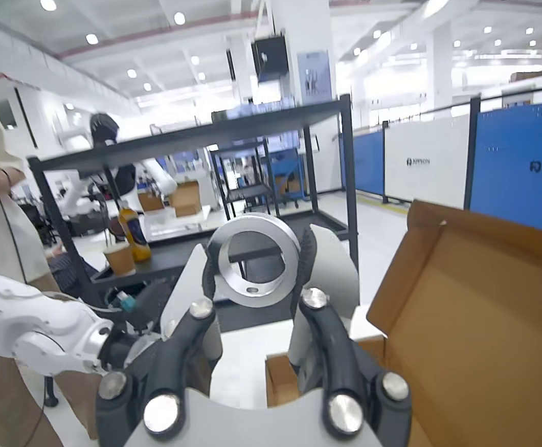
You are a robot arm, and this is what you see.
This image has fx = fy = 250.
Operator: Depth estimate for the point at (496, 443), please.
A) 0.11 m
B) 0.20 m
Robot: B
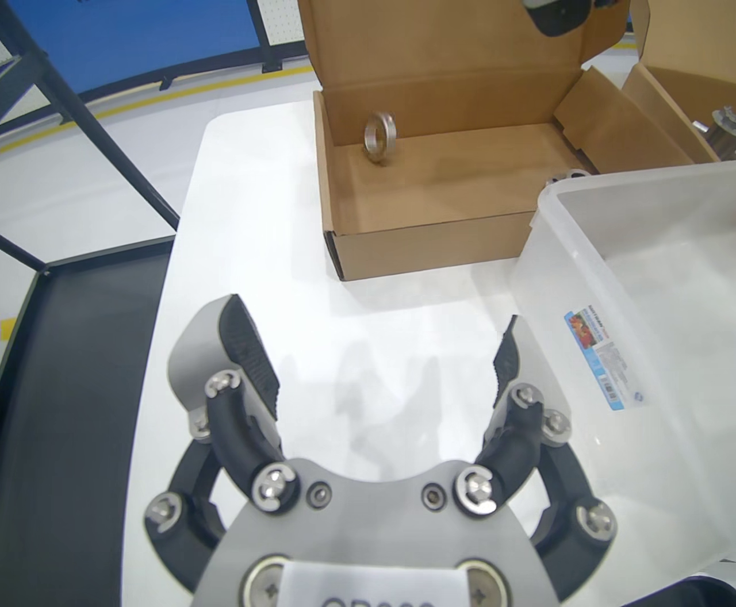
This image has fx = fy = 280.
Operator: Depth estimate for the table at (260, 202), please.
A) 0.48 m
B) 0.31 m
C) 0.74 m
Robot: B
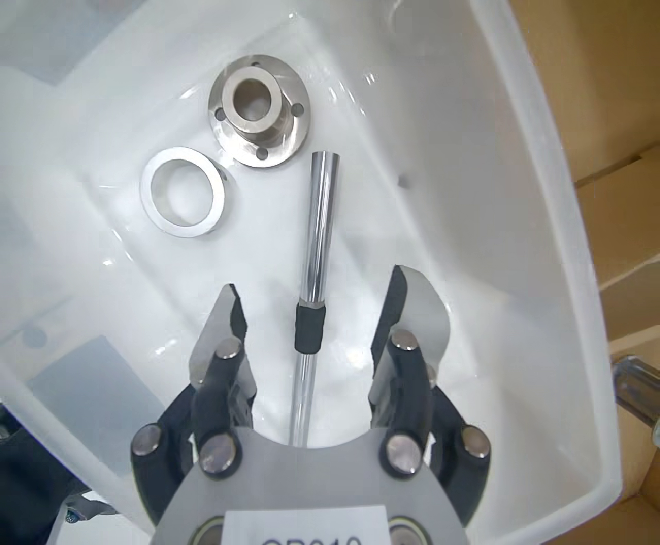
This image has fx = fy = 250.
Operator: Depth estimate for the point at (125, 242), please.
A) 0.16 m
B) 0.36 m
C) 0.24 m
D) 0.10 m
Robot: A
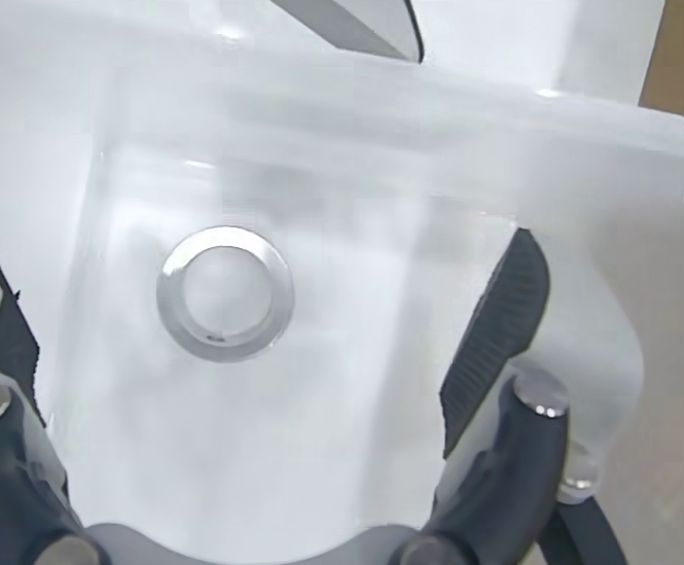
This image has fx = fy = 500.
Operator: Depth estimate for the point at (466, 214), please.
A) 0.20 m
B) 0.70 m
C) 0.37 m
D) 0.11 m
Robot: A
